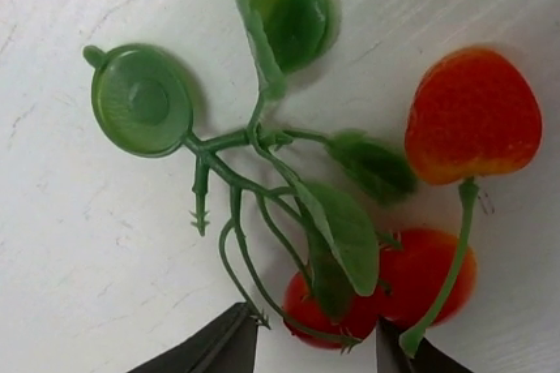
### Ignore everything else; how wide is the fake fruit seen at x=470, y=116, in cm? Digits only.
2.2

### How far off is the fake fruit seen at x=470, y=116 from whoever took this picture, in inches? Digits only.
3.4

